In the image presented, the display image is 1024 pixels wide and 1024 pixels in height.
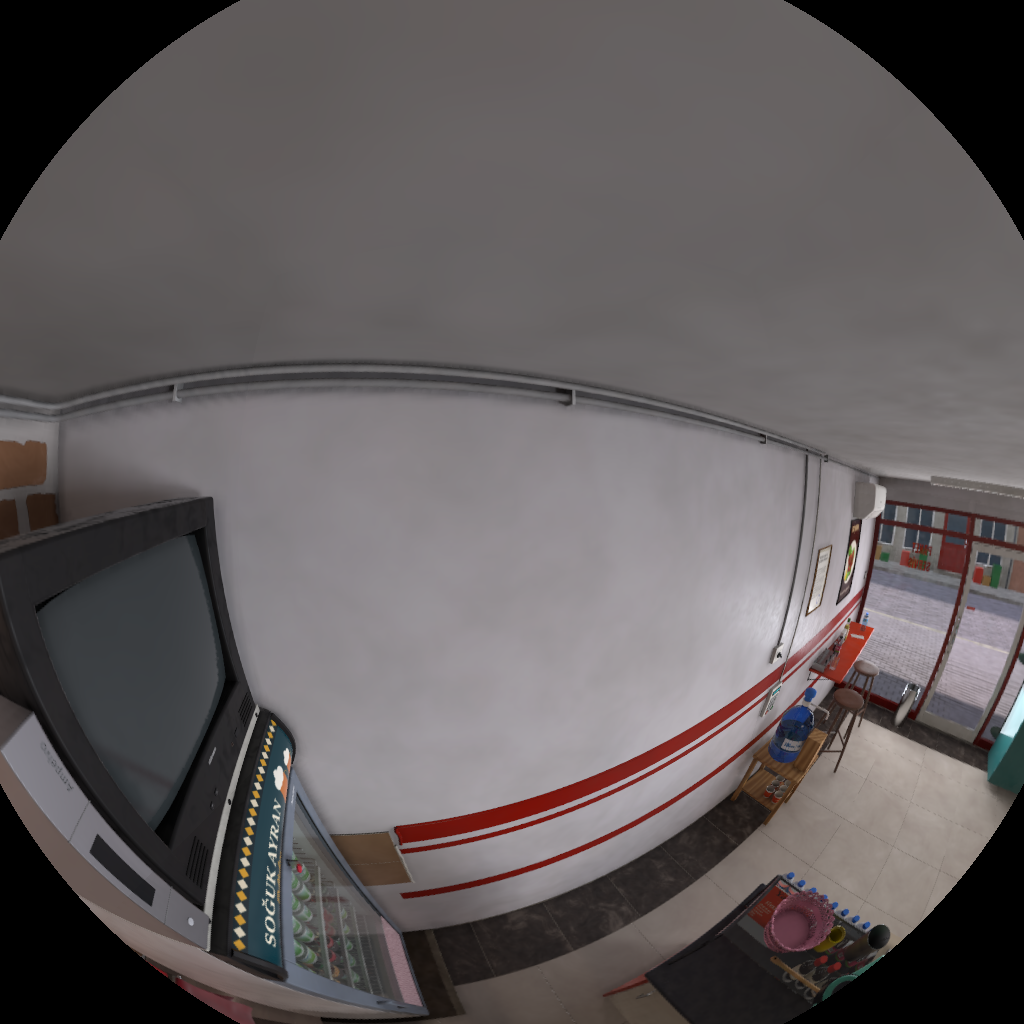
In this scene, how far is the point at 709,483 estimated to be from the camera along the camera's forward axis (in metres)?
0.986

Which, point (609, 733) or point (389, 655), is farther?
point (609, 733)

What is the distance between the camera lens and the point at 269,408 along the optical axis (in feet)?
1.750

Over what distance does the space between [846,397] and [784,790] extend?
2.873 metres

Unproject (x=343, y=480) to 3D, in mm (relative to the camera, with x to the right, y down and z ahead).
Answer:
(-320, -60, 609)

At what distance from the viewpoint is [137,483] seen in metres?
0.424

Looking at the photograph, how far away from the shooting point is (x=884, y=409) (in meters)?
0.441

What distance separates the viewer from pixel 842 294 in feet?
0.594

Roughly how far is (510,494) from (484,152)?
0.637 m

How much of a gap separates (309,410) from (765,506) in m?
1.536

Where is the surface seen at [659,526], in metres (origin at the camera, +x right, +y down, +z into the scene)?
(0.412, 0.041, 0.917)

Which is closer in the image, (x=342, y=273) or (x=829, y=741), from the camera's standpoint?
(x=342, y=273)

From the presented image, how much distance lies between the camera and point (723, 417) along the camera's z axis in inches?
36.66

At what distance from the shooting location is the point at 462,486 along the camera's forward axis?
2.292ft

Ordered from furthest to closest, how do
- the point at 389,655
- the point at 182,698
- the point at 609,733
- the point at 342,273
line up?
the point at 609,733
the point at 389,655
the point at 182,698
the point at 342,273

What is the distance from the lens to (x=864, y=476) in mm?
1970

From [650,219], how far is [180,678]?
735 mm

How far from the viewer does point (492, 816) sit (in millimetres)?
857

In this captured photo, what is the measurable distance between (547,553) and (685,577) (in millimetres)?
518

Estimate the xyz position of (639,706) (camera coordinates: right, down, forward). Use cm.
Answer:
(43.5, 66.4, 101.1)

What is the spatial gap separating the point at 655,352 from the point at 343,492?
1.978ft

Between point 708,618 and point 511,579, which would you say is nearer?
point 511,579

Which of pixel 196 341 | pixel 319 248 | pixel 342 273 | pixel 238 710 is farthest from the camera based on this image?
pixel 238 710
